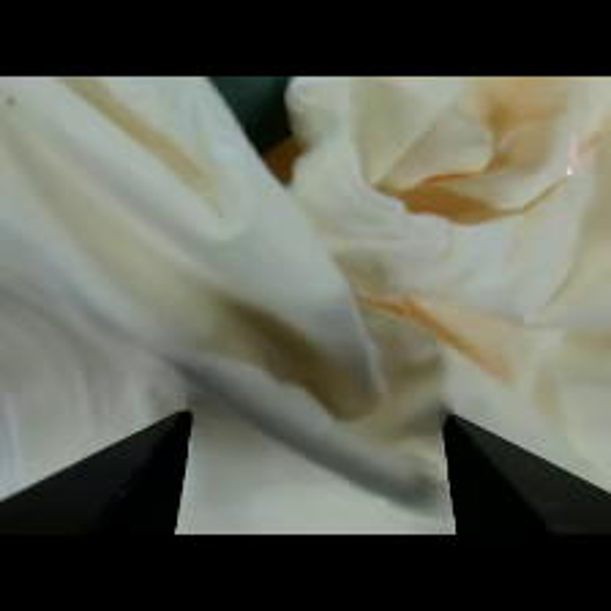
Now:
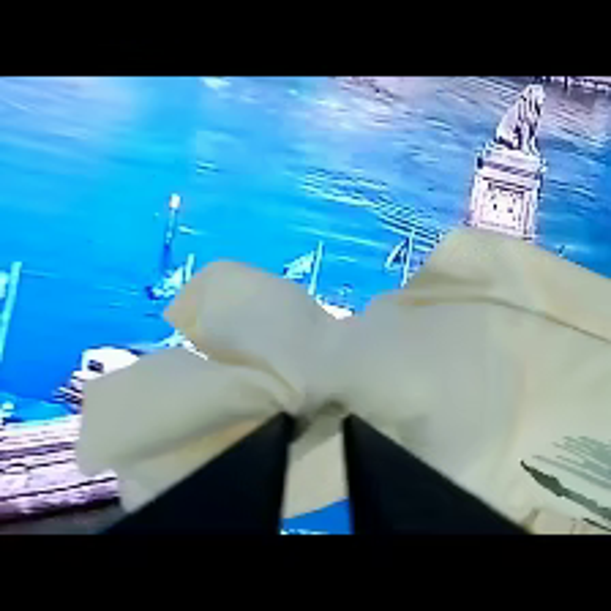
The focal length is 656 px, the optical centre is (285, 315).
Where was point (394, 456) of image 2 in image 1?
on the gripper
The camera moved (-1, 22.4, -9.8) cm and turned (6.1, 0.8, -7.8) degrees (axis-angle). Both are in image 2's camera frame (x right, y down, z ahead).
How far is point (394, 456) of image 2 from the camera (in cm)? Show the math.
Match in image 1: it moves with the camera, so can't triangulate
Depth by eye: about 13.5 cm
